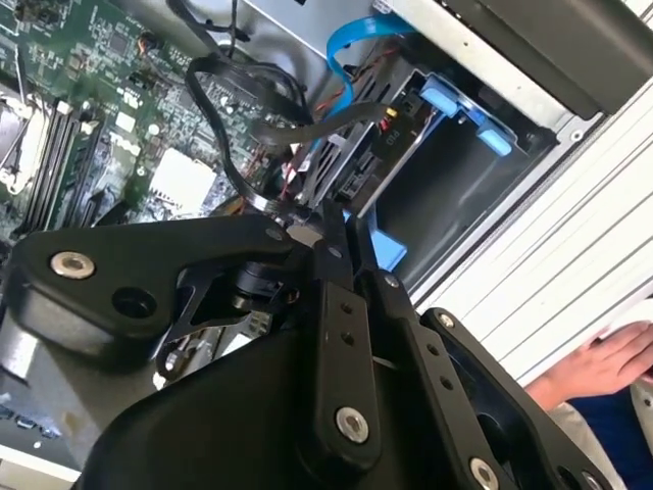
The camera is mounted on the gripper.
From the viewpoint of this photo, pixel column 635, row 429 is 65.5 cm away.
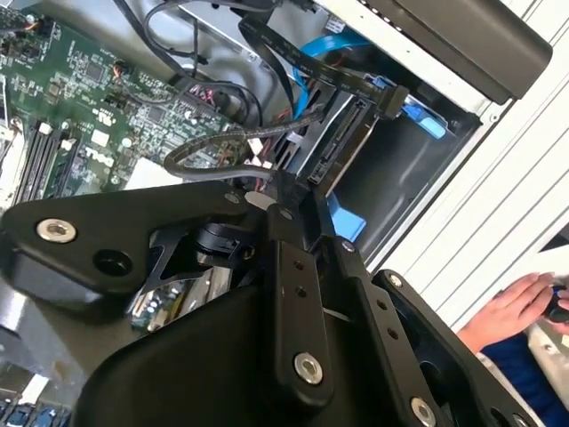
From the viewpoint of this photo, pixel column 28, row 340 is 6.7 cm away.
